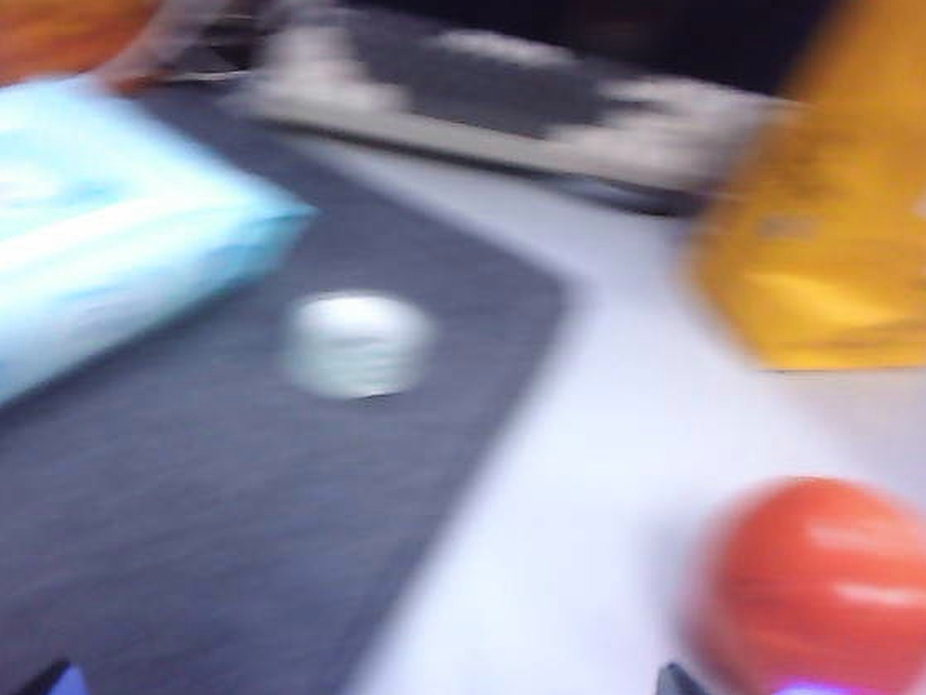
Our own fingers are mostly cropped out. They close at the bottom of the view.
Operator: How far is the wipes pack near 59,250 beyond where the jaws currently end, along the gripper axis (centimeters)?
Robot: 16.1cm
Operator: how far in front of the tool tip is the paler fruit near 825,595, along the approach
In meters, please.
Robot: 0.093m
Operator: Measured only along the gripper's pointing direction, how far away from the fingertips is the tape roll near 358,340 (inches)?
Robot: 7.3in
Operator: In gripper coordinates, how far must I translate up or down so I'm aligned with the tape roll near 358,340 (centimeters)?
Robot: down: 4.7cm
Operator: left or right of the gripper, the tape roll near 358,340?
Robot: left
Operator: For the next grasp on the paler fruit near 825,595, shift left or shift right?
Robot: right
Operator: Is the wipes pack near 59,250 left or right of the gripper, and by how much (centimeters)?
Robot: left: 11.1cm
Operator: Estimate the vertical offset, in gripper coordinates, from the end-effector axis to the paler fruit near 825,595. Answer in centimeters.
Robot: down: 8.0cm
